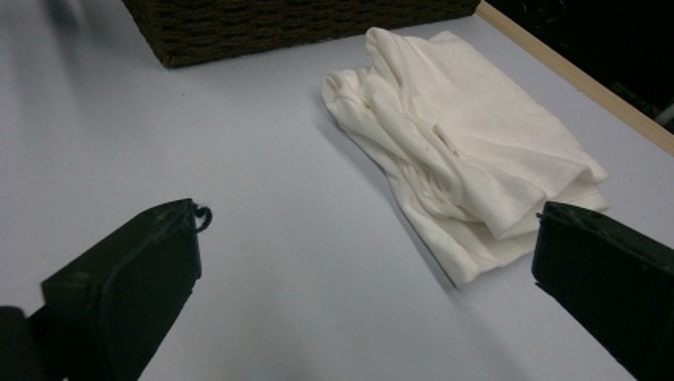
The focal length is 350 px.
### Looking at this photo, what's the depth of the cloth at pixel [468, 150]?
23.4 centimetres

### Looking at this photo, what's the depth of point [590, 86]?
41.3 centimetres

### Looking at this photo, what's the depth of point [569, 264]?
7.6 centimetres

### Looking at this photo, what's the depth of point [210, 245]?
18.8 centimetres

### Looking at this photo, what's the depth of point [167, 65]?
26.3 centimetres

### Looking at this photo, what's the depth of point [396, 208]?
22.7 centimetres

